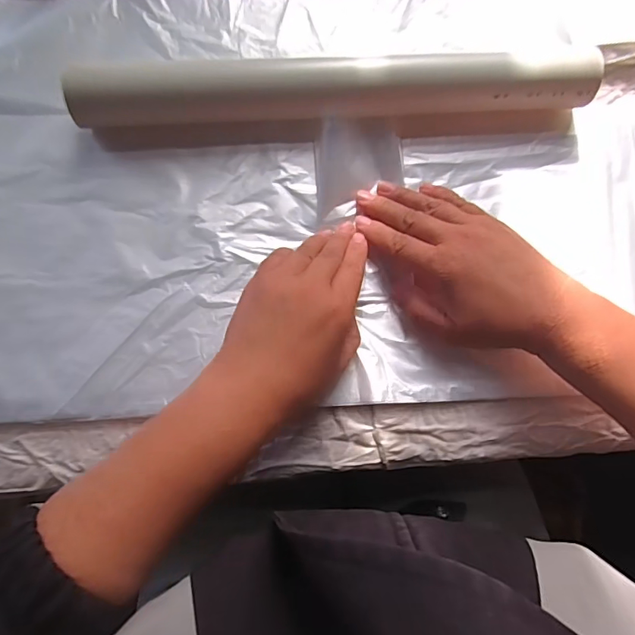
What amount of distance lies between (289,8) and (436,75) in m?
0.130

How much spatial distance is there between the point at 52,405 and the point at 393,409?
0.738 ft

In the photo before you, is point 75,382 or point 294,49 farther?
point 294,49

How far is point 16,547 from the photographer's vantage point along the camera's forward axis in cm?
21.1

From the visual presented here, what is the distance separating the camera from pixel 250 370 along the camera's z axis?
25.1 centimetres

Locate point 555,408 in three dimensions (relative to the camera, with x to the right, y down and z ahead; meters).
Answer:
(0.166, 0.064, 0.325)

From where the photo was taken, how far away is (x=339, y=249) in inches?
12.25

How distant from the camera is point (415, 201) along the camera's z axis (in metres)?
0.318

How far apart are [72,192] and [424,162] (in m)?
0.254

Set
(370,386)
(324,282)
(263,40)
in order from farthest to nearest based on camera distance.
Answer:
(263,40) → (370,386) → (324,282)

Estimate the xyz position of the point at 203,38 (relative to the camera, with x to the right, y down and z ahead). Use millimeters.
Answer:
(-85, -209, 347)

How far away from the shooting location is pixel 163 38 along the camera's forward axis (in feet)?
1.127

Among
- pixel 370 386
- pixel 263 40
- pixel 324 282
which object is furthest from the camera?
pixel 263 40

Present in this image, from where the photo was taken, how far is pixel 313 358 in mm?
261

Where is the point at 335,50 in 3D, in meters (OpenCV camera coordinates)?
(0.013, -0.204, 0.354)

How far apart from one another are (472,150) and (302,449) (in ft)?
0.832

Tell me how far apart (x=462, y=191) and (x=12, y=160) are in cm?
32.2

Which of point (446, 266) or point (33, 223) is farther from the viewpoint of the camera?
point (33, 223)

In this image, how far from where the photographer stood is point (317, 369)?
0.263 meters

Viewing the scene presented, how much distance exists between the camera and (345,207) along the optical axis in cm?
33.7

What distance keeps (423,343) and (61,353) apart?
0.244 m

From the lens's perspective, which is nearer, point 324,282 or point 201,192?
point 324,282

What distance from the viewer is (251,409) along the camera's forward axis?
0.811 feet
